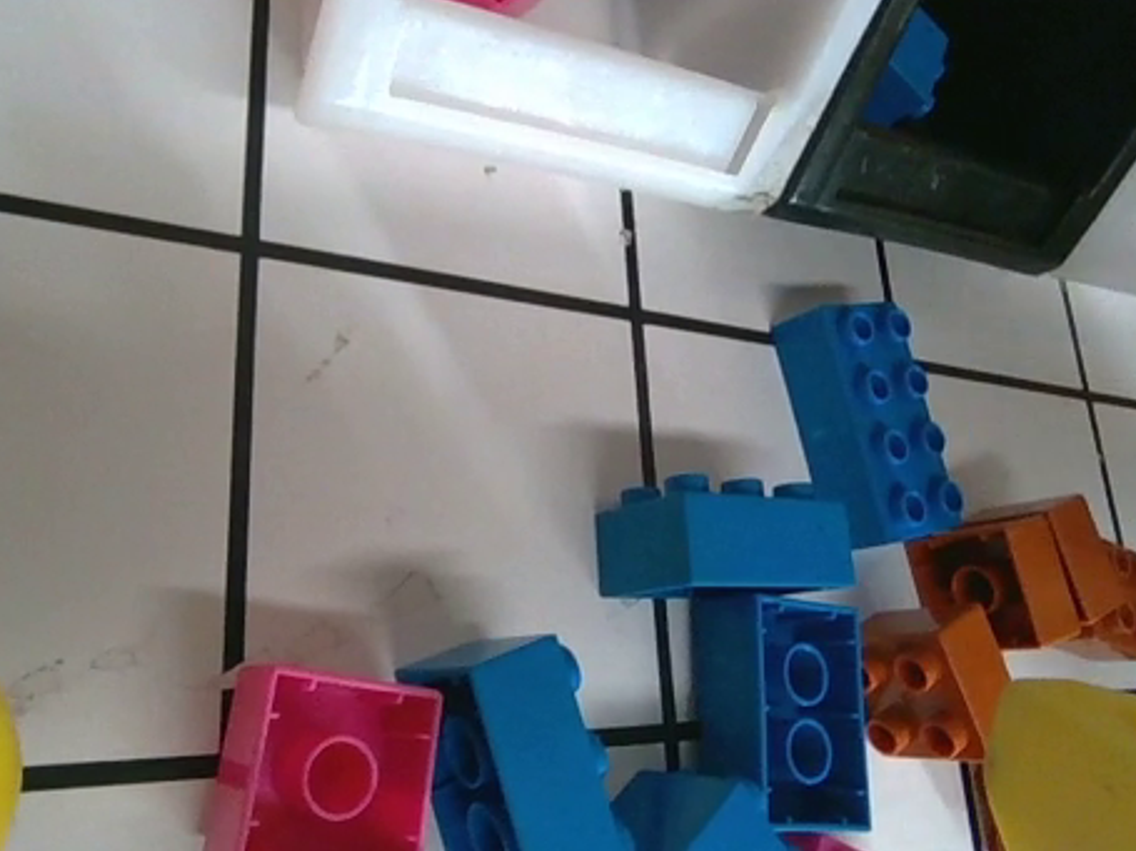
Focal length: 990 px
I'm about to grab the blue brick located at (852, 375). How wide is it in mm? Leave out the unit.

36

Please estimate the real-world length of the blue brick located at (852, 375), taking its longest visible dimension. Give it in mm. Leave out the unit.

63

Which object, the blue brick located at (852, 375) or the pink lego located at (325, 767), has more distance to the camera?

blue brick

